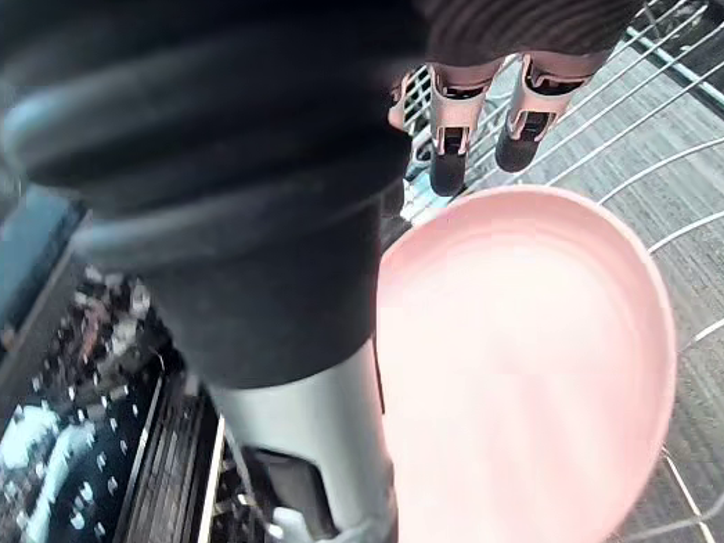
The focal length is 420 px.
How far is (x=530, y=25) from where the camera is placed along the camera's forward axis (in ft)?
0.23

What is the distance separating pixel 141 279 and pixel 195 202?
1.5cm

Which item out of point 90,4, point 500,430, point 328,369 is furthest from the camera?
point 500,430

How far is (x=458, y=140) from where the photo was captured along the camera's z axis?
20.5 cm

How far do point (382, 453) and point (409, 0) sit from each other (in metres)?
0.07

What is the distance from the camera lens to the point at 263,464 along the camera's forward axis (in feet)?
0.21

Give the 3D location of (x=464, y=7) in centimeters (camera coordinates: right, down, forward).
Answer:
(1.6, -4.1, 6.7)

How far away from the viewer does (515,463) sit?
184mm

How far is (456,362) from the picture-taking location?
22.9cm

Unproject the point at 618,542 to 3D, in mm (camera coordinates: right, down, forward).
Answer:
(117, 124, 191)

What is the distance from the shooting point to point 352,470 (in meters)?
0.07

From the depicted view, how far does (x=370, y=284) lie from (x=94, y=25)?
0.141ft

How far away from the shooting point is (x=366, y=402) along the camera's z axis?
64mm

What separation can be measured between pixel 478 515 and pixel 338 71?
187 millimetres

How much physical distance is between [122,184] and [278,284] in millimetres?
21

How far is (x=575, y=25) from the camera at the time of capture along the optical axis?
7.2 centimetres

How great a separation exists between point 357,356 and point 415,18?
4.5cm

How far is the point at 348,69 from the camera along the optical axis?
0.152ft

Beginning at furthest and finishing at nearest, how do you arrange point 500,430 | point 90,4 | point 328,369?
point 500,430, point 328,369, point 90,4

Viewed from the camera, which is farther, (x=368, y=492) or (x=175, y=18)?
(x=368, y=492)

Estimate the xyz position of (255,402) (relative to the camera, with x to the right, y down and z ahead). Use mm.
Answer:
(-16, 19, 61)

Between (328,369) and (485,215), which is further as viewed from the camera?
(485,215)

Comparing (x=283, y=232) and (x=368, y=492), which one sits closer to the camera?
(x=283, y=232)
